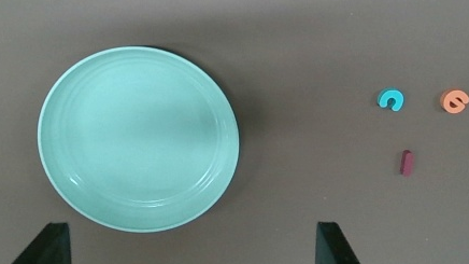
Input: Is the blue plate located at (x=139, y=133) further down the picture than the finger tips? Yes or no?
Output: No.
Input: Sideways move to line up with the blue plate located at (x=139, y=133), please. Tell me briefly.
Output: Best guess: 74 mm to the left.
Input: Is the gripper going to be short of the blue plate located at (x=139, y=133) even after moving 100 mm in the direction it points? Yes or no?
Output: Yes
